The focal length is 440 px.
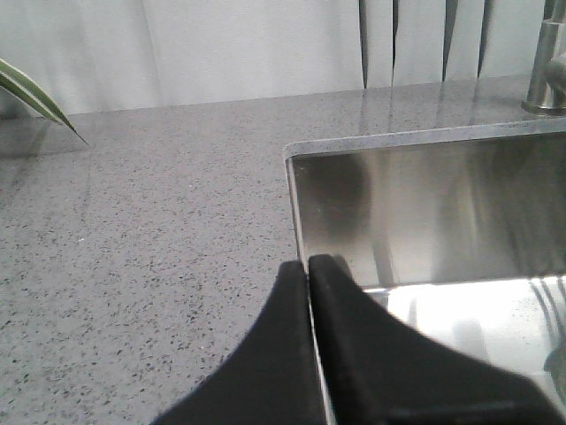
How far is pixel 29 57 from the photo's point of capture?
0.577 meters

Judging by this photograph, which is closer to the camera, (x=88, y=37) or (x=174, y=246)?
(x=174, y=246)

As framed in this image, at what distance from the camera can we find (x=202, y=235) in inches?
12.34

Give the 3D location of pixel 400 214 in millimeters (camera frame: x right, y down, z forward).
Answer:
(144, 24, 496)

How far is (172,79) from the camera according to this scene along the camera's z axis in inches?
22.85

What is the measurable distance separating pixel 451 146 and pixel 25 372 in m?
0.408

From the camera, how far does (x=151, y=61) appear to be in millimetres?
569

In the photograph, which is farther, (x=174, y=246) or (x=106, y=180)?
(x=106, y=180)

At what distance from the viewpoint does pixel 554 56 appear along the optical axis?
17.39 inches

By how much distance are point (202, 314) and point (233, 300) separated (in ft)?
0.062

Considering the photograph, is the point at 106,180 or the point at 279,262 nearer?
the point at 279,262

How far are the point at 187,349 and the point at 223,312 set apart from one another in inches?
1.16

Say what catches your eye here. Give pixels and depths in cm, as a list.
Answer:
- plant leaf (36,96): 42.0 cm

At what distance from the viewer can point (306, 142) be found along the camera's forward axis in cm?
45.0

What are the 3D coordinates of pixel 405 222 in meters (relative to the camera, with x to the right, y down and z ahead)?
(0.152, 0.033, 0.502)

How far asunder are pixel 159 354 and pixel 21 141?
15.96 inches

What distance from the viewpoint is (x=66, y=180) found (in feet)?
1.361

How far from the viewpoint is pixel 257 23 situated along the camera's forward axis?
1.819 ft
